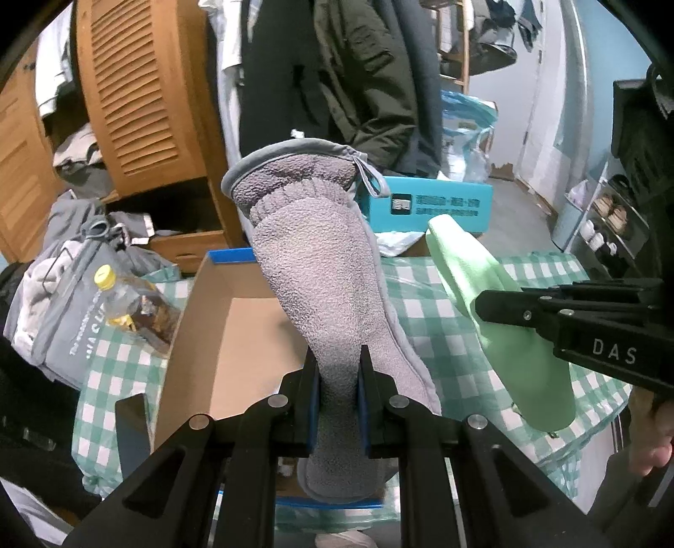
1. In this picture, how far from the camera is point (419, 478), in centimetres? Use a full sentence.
The estimated depth of point (419, 478) from the camera is 4.4 centimetres.
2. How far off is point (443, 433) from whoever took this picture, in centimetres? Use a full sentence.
The camera sees point (443, 433) at a depth of 6.3 centimetres.
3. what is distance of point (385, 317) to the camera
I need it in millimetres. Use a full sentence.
The depth of point (385, 317) is 133 millimetres.
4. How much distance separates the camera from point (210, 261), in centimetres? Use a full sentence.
Point (210, 261) has a depth from the camera of 34.4 centimetres.
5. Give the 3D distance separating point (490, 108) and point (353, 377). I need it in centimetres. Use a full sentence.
Between point (490, 108) and point (353, 377), the distance is 64.3 centimetres.
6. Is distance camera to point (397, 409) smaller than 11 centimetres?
yes
